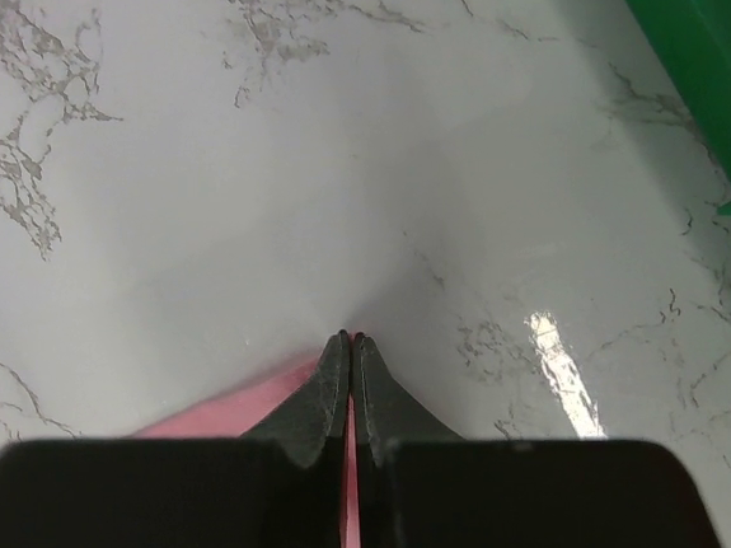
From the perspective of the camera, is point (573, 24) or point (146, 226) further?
point (146, 226)

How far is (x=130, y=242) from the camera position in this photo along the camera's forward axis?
6.49 inches

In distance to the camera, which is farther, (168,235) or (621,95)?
(168,235)

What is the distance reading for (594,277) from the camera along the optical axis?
0.14 m

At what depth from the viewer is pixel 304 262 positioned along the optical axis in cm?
15.4

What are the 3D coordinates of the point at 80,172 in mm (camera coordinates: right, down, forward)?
(-96, -34, 166)

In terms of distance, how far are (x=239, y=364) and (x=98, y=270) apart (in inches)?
2.34

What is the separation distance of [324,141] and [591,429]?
115 mm

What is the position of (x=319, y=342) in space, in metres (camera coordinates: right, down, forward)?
(-0.014, 0.022, 0.156)

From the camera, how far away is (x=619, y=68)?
134 millimetres

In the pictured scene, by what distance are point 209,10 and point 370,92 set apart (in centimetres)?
5.8

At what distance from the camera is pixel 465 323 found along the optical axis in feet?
0.48

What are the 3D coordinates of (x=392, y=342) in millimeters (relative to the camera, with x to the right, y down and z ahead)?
(8, 21, 152)

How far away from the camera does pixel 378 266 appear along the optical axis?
150 millimetres

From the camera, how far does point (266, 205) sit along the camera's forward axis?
155 mm

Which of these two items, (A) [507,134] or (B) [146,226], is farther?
(B) [146,226]

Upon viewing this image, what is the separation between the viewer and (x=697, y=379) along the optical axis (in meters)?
0.14

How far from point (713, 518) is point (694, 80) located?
4.64 inches

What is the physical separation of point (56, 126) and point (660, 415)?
0.689 ft

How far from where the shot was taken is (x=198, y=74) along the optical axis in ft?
0.51

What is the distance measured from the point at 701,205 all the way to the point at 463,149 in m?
0.07
